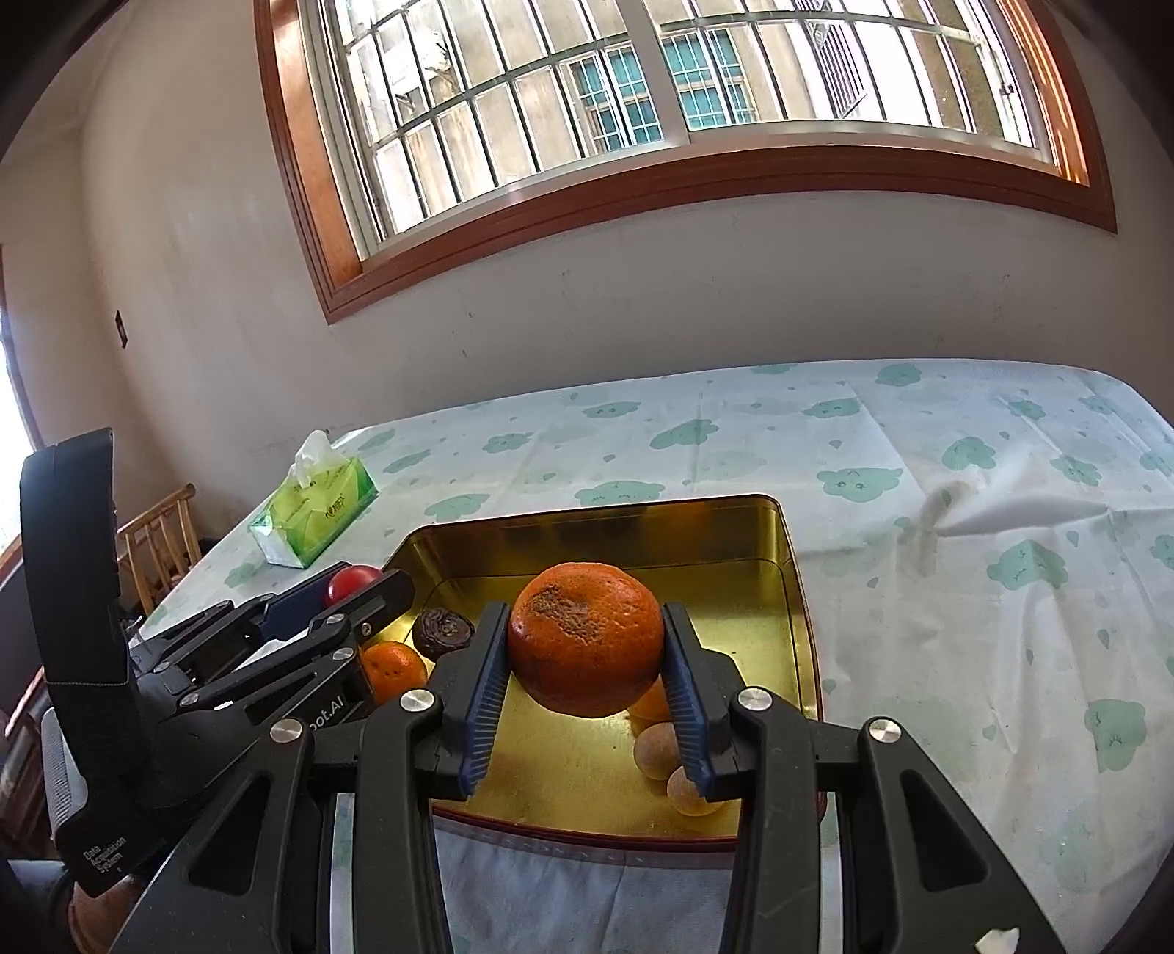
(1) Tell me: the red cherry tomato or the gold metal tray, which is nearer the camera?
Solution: The red cherry tomato is nearer the lens.
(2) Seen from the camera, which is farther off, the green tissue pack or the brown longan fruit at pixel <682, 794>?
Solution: That's the green tissue pack.
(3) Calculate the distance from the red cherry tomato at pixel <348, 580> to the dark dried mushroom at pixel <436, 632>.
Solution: The distance is about 3.2 inches.
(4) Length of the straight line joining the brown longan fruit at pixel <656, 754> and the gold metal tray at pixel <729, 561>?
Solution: ~5.1 inches
